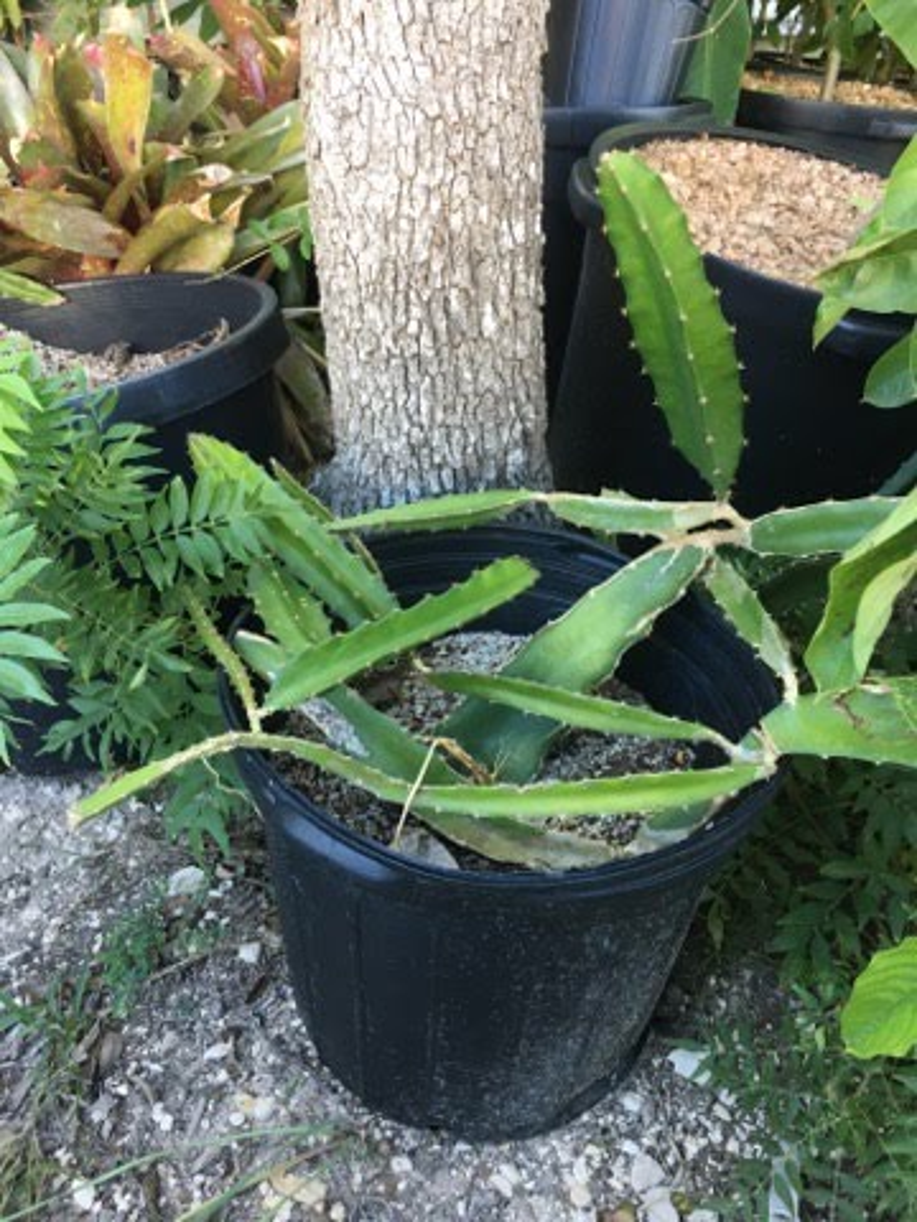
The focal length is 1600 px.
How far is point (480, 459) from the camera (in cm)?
103.1
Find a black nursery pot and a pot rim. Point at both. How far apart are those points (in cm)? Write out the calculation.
Black nursery pot: pixel (500, 940), depth ≈ 80.3 cm
Pot rim: pixel (515, 882), depth ≈ 75.4 cm
Offset across the image ≈ 3.8 cm
Depth offset = 80.3 - 75.4 = 4.9 cm
Straight-line distance = sqrt(offset across the image^2 + depth offset^2) = sqrt(3.8^2 + 4.9^2) = 6.2 cm
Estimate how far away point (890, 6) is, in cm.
80.9
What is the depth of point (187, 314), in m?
1.193
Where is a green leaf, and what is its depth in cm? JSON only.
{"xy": [454, 795], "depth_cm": 76.1}
